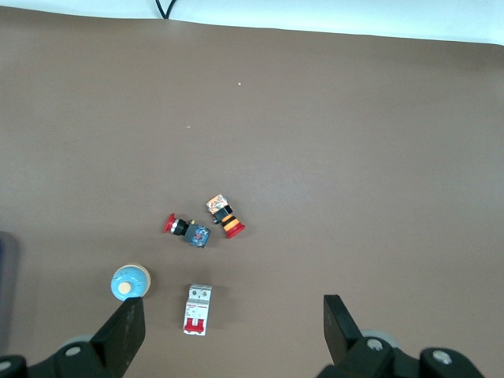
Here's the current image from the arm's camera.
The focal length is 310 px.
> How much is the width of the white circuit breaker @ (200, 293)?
Somewhere near 3.6 cm.
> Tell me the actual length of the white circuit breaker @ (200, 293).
Around 8.0 cm long.
